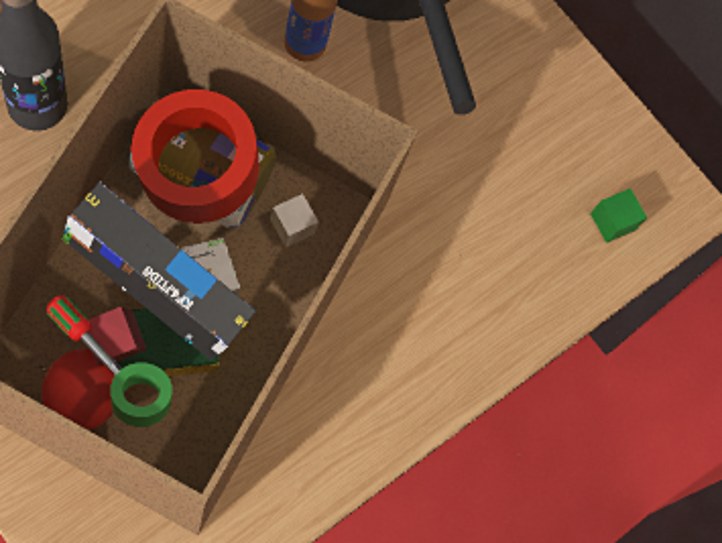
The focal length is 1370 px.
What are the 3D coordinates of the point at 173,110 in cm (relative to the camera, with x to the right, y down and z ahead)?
(-16.7, -14.4, 122.3)

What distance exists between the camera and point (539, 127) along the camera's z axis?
1429mm

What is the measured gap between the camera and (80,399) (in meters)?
1.193

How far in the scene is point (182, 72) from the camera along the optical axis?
1.332 m

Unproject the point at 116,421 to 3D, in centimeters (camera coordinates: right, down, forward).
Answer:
(-22.6, 13.9, 126.1)

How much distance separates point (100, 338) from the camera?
117.9 cm

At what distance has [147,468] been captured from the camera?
1085 millimetres

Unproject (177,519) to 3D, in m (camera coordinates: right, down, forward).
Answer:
(-0.163, 0.221, 1.216)

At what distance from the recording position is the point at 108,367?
1.160 m

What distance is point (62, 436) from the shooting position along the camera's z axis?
44.71 inches

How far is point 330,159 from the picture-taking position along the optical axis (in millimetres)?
1339

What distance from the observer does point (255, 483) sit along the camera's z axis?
1264 millimetres
